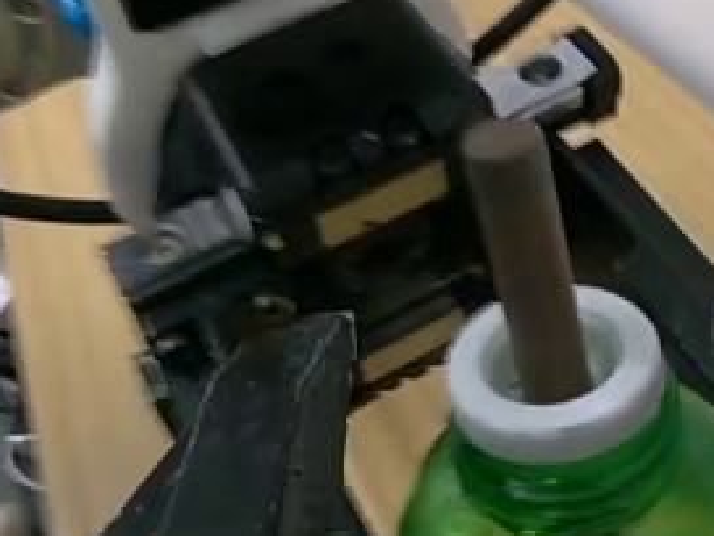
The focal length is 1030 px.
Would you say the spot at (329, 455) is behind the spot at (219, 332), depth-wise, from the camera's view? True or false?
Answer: False
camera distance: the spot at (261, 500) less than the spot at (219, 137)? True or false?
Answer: True
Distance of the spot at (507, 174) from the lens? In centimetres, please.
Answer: 8.9 cm
